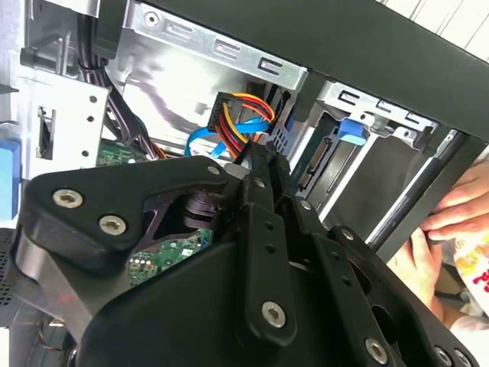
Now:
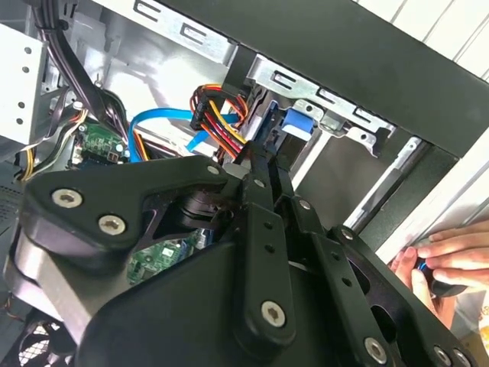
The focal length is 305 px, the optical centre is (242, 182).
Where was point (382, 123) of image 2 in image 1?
[428, 122]
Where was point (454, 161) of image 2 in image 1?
[484, 146]
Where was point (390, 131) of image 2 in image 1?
[433, 128]
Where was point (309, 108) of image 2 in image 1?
[362, 117]
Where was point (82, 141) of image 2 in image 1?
hidden
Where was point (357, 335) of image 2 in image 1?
on the gripper
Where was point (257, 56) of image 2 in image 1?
[327, 80]
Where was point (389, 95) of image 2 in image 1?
[438, 99]
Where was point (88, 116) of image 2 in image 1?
hidden
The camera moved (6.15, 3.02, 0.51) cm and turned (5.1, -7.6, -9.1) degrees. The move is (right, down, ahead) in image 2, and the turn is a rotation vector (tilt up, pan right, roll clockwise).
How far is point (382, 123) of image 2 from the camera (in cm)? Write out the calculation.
In image 1: (428, 122)
Lens distortion: small
With the camera's turn undone = (428, 122) rotated by (-5.1, 7.6, 9.1) degrees = (492, 181)
Shift in x = 492 - 382 = 110 px
Pixels from centre = 492 - 242 = 250 px
Depth = (focal length × move right - pixels from centre × move ahead) / shift = (305 × 6.15 - 250 × 0.51) / 110 = (1875.75 - 127.5) / 110 = 1748.25 / 110 = 15.9 cm
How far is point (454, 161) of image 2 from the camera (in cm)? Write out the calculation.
In image 1: (484, 146)
Lens distortion: small
With the camera's turn undone = (484, 146) rotated by (-5.1, 7.6, 9.1) degrees = (559, 217)
Shift in x = 559 - 454 = 105 px
Pixels from centre = 559 - 242 = 317 px
Depth = (focal length × move right - pixels from centre × move ahead) / shift = (305 × 6.15 - 317 × 0.51) / 105 = (1875.75 - 161.67) / 105 = 1714.08 / 105 = 16.3 cm
